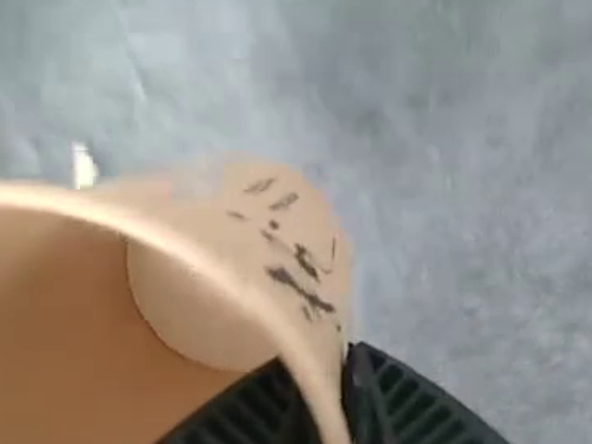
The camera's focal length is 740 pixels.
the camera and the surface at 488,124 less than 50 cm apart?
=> yes
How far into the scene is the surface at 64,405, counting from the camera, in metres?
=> approx. 0.179 m
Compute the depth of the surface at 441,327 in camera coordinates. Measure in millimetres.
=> approx. 261 mm
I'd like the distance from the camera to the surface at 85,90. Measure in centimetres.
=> approx. 27.4 cm
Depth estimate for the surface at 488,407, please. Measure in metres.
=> approx. 0.261 m
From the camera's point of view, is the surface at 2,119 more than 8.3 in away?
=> yes
